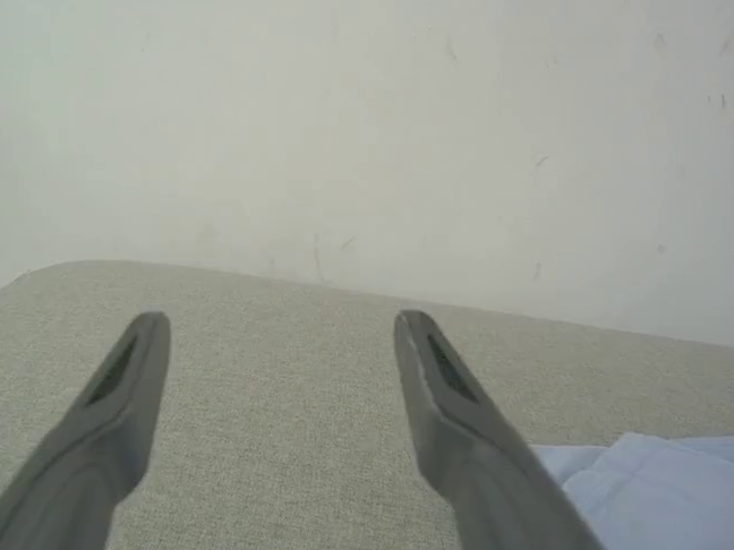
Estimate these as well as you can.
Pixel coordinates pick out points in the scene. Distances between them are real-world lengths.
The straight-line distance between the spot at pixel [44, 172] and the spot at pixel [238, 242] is 10.9 inches.
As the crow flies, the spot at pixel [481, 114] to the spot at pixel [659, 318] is 13.0 inches.
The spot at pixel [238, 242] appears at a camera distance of 28.0 inches.
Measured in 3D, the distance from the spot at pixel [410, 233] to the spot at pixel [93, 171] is 16.4 inches.
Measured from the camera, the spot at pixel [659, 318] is 27.6 inches away.
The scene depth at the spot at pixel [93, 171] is 27.1 inches.
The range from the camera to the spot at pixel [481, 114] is 24.6 inches.
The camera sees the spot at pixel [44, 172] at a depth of 27.4 inches.
